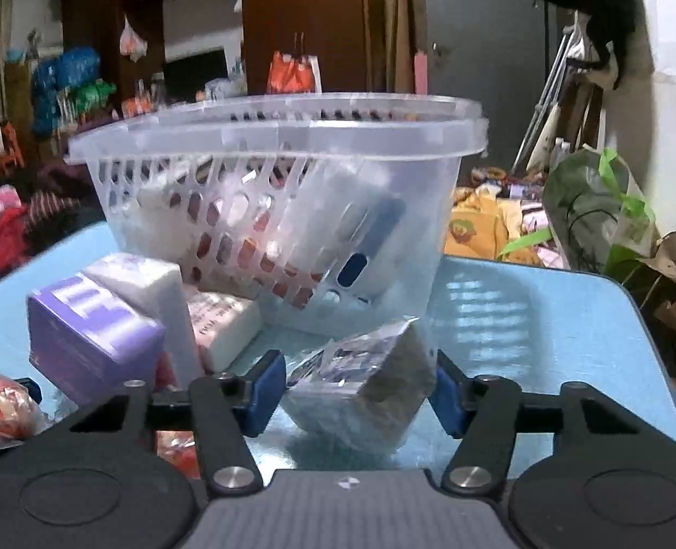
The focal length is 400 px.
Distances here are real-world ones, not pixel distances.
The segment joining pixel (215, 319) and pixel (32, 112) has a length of 368 centimetres.
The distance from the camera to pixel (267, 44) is 216 centimetres.
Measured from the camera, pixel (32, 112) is 247 centimetres away.
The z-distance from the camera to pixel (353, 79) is 212 centimetres.
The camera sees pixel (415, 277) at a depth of 21 centimetres.
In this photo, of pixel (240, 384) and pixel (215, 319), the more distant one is pixel (215, 319).
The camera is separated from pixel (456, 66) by 219 centimetres.
